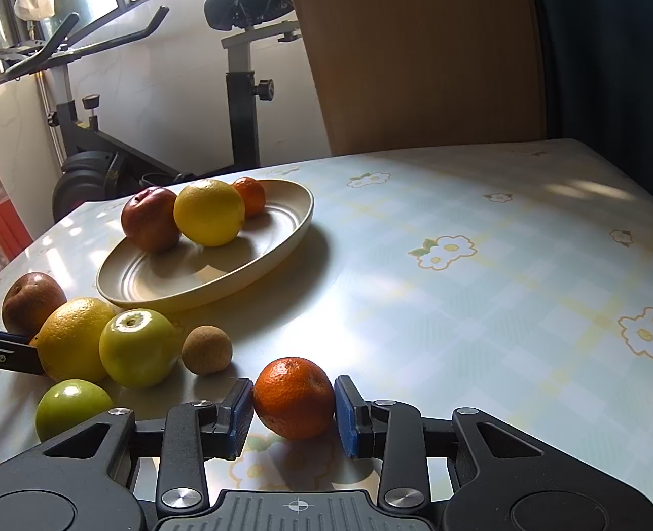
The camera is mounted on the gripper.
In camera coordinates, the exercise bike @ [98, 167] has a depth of 960 mm.
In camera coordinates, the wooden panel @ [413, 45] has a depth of 427 mm.
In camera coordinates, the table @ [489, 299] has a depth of 204 mm.
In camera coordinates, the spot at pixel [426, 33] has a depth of 413 mm.
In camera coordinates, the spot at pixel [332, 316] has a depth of 223 mm.
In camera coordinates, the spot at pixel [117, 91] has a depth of 1114 mm.
